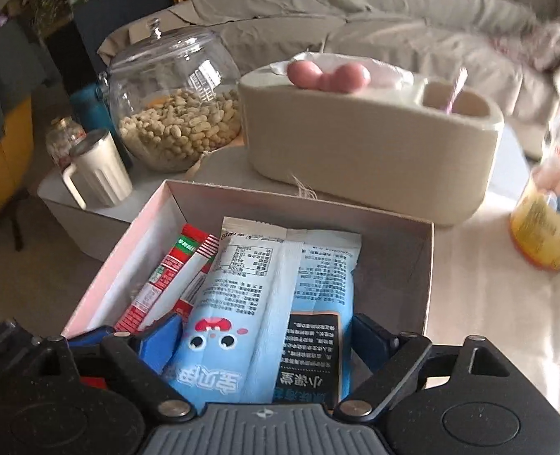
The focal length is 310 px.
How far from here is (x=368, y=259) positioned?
0.654ft

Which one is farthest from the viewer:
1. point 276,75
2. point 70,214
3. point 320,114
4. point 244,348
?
point 70,214

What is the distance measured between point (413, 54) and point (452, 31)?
0.431 meters

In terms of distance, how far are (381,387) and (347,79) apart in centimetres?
20.5

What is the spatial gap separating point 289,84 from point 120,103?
0.430 meters

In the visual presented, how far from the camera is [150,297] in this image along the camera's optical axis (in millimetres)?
168

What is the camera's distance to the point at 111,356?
0.071m

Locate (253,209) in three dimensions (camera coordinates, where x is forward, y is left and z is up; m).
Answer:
(0.212, 0.018, 0.012)

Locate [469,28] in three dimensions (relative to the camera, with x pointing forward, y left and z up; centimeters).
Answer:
(117.6, -103.9, 109.5)

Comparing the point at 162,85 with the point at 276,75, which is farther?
the point at 162,85

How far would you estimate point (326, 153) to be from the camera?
24.4 centimetres

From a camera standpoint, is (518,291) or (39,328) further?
(39,328)

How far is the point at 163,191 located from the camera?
0.736ft

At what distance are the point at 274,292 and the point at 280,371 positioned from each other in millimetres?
36

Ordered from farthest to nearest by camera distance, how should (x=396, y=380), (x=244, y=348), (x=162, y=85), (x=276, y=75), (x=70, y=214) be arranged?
(x=70, y=214), (x=162, y=85), (x=276, y=75), (x=244, y=348), (x=396, y=380)

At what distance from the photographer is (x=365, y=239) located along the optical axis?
0.623 feet

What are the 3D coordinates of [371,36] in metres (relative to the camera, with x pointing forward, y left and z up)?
(1.072, -0.387, 0.804)

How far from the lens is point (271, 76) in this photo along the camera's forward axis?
25.6 centimetres

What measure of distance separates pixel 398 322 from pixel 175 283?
146 mm

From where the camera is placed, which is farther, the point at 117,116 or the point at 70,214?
the point at 70,214

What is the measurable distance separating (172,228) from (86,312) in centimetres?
10.0

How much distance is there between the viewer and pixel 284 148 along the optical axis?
262mm

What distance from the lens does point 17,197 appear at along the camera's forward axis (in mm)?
1255
